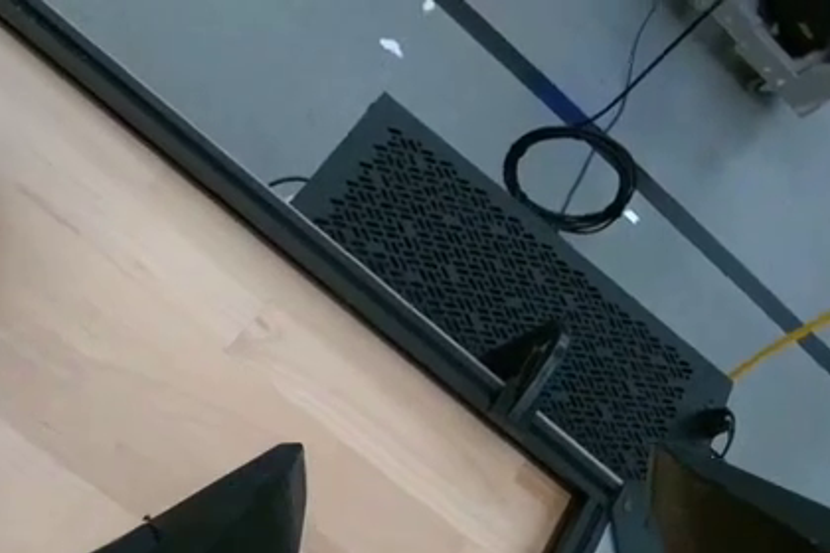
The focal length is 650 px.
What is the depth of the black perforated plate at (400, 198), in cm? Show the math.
Real size ≈ 53.8 cm
Edges: (339, 148), (676, 428)
Size in the image = √((676 − 339)² + (428 − 148)²) = 438 px
Depth = focal length × real size / size in the image = 650 × 53.8 / 438 = 79.8 cm
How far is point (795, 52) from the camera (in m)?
1.76
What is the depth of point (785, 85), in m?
1.78
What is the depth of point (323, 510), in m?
0.37
